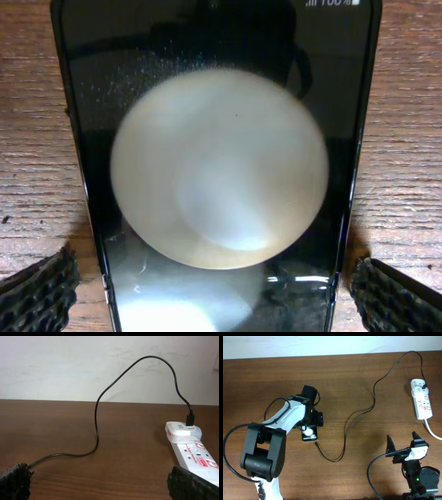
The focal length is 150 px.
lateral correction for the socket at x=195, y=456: right
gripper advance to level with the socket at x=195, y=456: 6 inches
